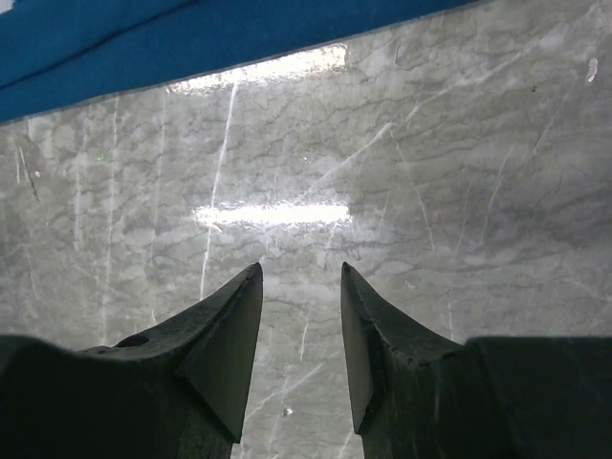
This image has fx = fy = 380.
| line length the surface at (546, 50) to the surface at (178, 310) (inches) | 10.2 |
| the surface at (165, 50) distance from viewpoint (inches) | 7.9 |
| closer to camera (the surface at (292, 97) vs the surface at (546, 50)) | surface at (546, 50) |
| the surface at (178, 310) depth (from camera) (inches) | 10.5 |
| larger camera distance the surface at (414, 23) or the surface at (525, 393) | surface at (414, 23) |
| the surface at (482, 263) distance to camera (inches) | 7.5 |
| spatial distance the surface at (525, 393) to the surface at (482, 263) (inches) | 6.8 |
